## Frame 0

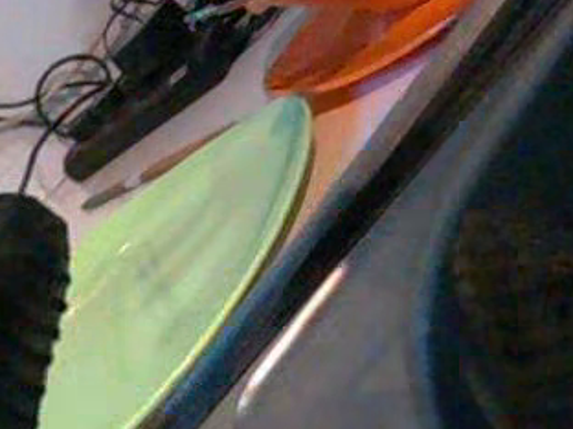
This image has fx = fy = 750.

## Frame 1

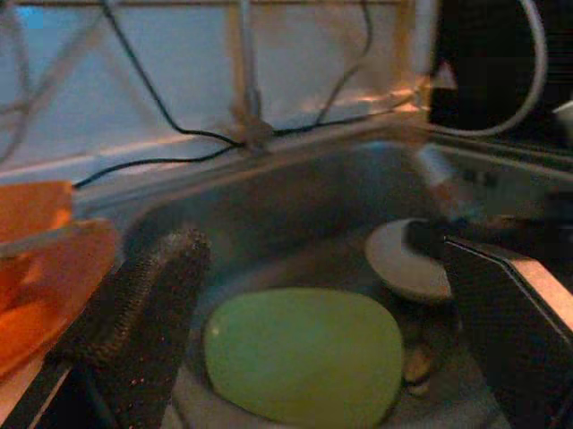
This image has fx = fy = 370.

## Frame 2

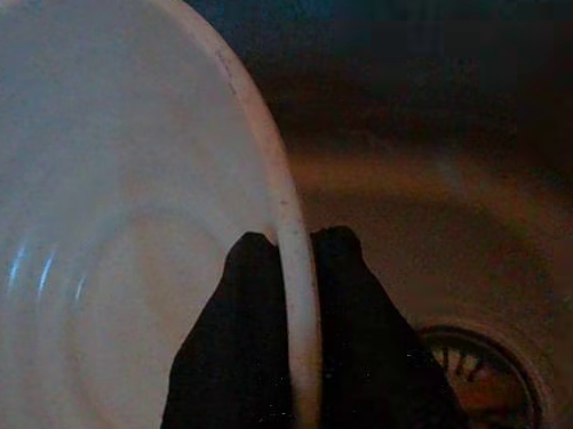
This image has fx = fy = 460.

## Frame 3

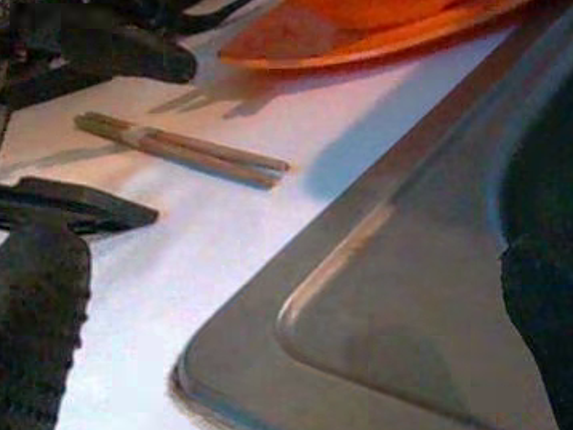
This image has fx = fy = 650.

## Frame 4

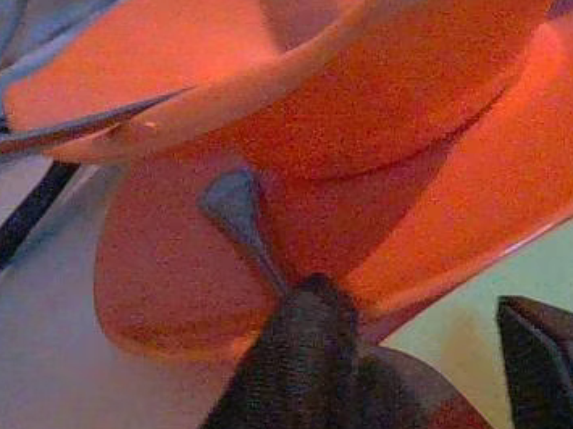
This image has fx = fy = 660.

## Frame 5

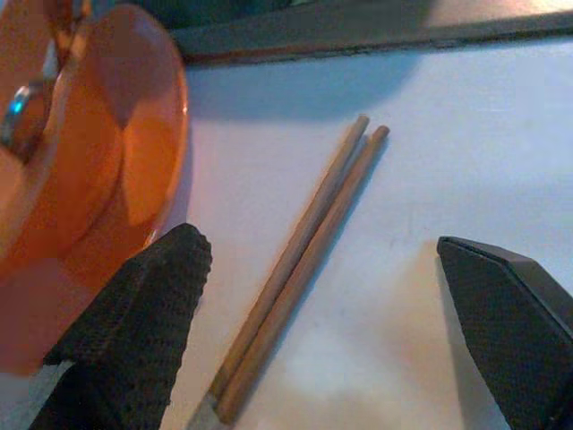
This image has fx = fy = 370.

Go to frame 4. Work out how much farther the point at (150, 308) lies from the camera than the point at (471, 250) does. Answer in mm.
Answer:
Close to 51 mm.
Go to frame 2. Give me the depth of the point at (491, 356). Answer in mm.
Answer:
About 273 mm.
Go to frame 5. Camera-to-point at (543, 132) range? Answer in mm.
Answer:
105 mm.
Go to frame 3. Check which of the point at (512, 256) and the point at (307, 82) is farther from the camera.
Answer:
The point at (307, 82).
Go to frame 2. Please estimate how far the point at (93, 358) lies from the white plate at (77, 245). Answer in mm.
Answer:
Roughly 36 mm in a straight line.
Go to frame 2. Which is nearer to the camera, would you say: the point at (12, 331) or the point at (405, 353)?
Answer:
The point at (405, 353), it seems.
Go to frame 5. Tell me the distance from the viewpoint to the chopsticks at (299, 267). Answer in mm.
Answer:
The chopsticks at (299, 267) sit about 128 mm away.
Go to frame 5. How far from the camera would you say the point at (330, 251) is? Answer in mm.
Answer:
127 mm from the camera.
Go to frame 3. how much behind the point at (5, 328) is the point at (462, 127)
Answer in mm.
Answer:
Approximately 165 mm.
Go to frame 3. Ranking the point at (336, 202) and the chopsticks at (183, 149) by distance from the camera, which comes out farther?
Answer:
Farther: the chopsticks at (183, 149)
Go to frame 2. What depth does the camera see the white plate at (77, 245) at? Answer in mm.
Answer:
Its depth is about 147 mm.
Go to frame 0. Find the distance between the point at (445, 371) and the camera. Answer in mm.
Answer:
Estimated at 203 mm.
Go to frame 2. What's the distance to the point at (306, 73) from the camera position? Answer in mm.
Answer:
About 304 mm from the camera.
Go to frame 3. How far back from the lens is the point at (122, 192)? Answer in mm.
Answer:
Roughly 298 mm.
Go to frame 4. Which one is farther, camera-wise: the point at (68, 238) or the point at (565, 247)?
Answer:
The point at (68, 238) is more distant.
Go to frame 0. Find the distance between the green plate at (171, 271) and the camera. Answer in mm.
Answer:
Approximately 376 mm.
